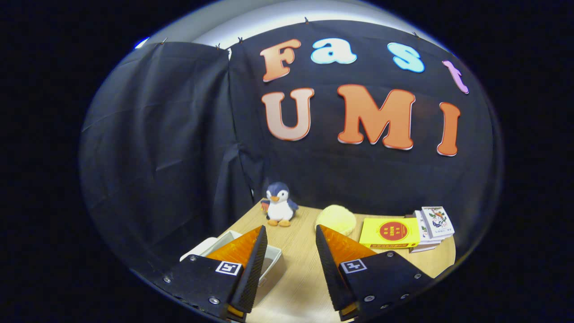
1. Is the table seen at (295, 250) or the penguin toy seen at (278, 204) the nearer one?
The table
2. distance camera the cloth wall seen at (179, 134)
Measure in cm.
67.5 cm
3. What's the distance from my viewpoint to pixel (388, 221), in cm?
49.8 cm
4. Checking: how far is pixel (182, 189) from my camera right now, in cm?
70.9 cm
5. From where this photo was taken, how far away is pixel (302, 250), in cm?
48.1 cm
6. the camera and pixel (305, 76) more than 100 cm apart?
No
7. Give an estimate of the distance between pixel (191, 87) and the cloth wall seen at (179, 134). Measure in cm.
38.8 cm
